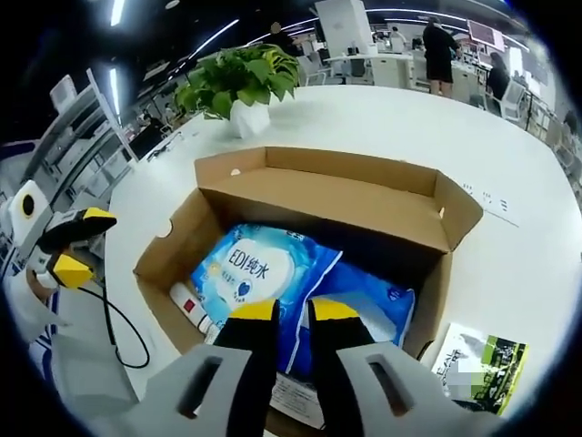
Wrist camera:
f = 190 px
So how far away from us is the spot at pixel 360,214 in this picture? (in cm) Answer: 15.3 centimetres
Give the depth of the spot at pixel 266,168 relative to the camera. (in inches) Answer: 13.2 inches
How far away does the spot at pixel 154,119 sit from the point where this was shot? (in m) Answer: 4.210 metres
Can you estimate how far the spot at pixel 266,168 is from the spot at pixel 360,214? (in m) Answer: 0.224 metres
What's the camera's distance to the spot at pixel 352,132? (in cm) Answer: 40.0 centimetres
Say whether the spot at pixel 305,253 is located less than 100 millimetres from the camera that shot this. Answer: no
